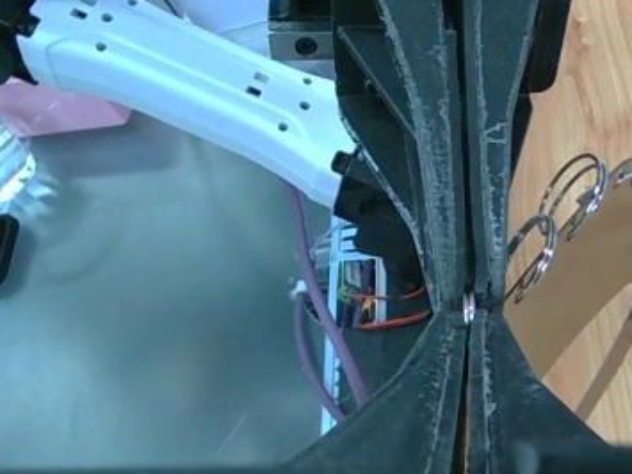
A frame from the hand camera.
**Question:** Distance of the point at (116,171) from the lens (cm)? Leave out the unit.
**Answer:** 76.7

**Question:** Which is nearer in depth, the point at (177,246) or the point at (348,65)?
**Answer:** point at (348,65)

**Question:** distance the point at (344,360) and the point at (116,171)
[cm] Leave out the unit.
**Answer:** 33.3

**Question:** distance camera the point at (463,252)
[cm] Leave out the unit.
**Answer:** 15.1

